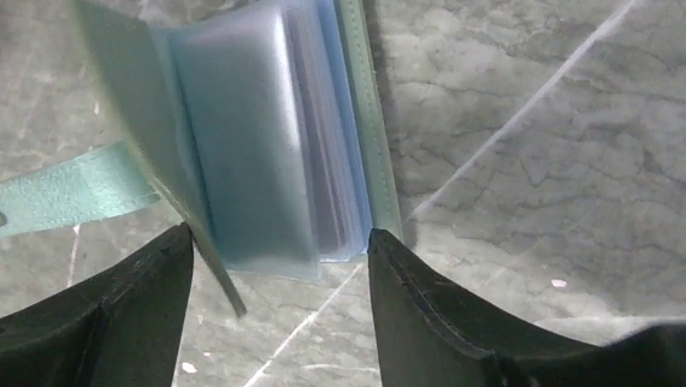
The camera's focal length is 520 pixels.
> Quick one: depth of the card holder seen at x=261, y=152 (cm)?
17.2cm
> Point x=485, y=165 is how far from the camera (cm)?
18.1cm
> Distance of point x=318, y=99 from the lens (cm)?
17.0cm
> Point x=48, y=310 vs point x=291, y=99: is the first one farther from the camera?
nope
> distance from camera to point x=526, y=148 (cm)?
17.5cm
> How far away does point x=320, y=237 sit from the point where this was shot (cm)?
17.9cm
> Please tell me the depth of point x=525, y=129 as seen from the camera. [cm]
17.4cm
